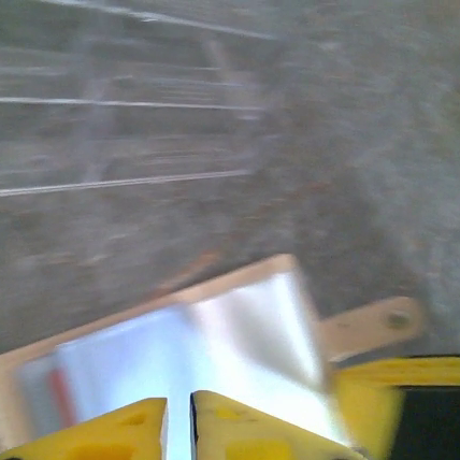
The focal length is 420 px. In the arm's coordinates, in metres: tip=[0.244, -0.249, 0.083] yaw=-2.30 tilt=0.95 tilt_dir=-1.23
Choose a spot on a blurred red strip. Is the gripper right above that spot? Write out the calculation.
Blurred red strip: pixel (56, 392)
Spot straight below the gripper: (88, 415)
Error right in the picture: about -0.010 m
Error up in the picture: about 0.007 m
Picture right, in the arm's axes = (cos(yaw), sin(yaw)) = (cos(-2.30), sin(-2.30)) = (-0.666, -0.746)
Picture up, in the arm's axes = (-sin(yaw), cos(yaw)) = (0.746, -0.666)
Move = error right * picture right + error up * picture up = -0.010 * (-0.666, -0.746) + 0.007 * (0.746, -0.666) = (0.012, 0.003) m
Target = tip + move = (0.244, -0.249) + (0.012, 0.003) = (0.256, -0.246) m
Length of the move = sqrt(0.012^2 + 0.003^2) = 0.012 m
Lined up (within 0.02 m)? 0.012 < 0.02, so yes
